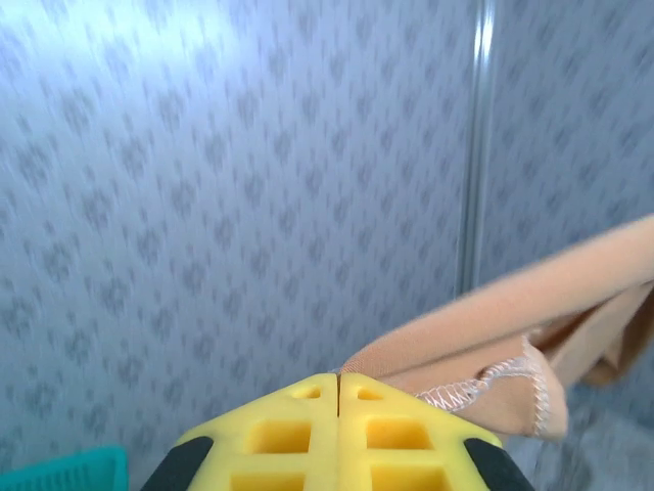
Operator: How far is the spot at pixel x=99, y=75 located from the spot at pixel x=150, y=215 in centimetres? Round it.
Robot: My estimate is 19 centimeters.
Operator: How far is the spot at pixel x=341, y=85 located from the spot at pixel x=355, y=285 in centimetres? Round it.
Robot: My estimate is 39 centimeters.
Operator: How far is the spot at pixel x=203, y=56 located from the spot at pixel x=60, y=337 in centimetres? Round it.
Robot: My estimate is 45 centimeters.
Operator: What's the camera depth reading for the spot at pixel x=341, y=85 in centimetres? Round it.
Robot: 71 centimeters or so.
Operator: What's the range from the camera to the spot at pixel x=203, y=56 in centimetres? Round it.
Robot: Depth: 58 centimeters.
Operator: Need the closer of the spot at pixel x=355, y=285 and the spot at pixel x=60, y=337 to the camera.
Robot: Should be the spot at pixel x=60, y=337.
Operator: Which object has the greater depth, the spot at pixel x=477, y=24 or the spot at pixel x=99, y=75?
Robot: Looks like the spot at pixel x=477, y=24.
